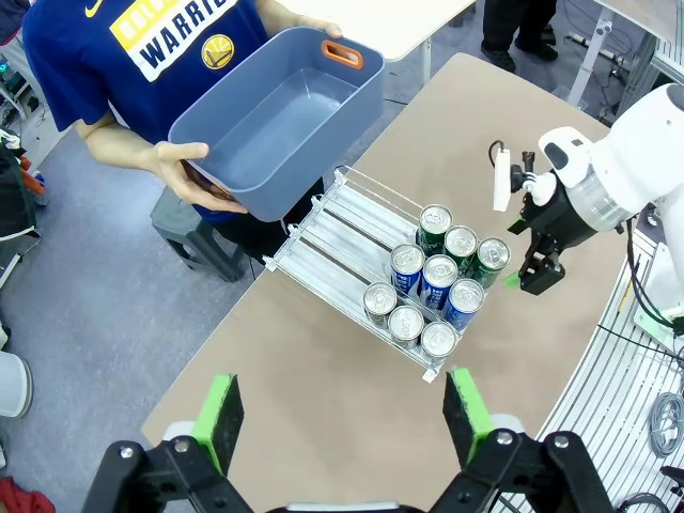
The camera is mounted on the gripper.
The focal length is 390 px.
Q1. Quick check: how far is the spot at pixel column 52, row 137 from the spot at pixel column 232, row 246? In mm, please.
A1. Best guess: 2245 millimetres.

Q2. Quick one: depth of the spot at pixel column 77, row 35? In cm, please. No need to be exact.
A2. Somewhere near 39 centimetres.

